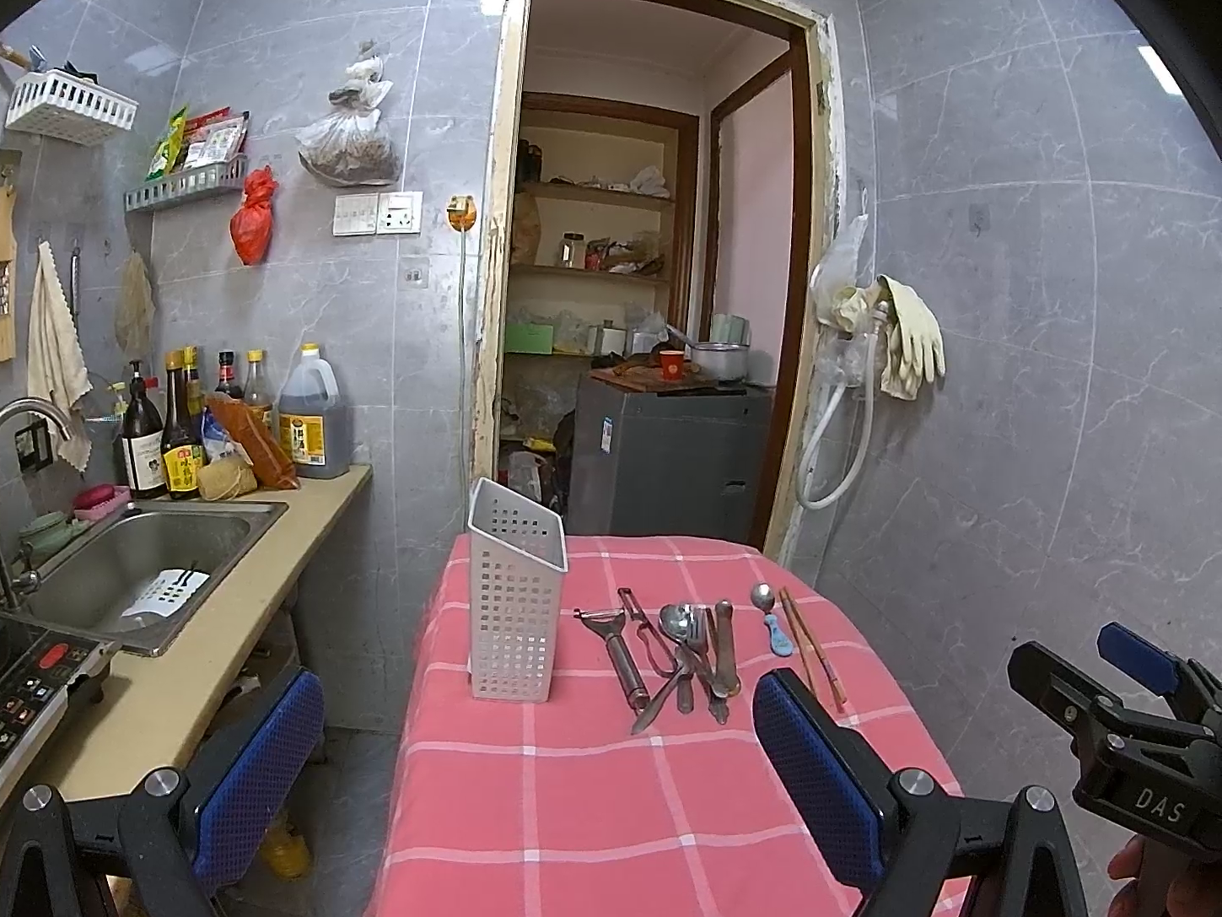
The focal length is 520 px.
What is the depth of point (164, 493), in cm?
77.5
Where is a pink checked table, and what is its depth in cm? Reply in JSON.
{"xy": [590, 848], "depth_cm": 28.9}
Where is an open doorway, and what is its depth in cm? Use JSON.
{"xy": [649, 273], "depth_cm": 206.5}
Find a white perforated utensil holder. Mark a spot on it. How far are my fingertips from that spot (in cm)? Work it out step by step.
Where the fingertips would meet: pixel (539, 660), depth ≈ 13.1 cm
White perforated utensil holder: pixel (516, 611), depth ≈ 40.4 cm
Forward = object depth - fingertip depth = 40.4 - 13.1 = 27.3 cm
Right of the fingertips ≈ -1.8 cm
Down from the fingertips ≈ 3.3 cm
Total distance = √(forward² + right² + down²) = √(27.3² + (-1.8)² + 3.3²) = 27.6 cm
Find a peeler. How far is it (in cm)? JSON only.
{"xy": [620, 653], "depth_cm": 50.0}
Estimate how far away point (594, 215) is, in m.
2.015
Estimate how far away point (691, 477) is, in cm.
146.0
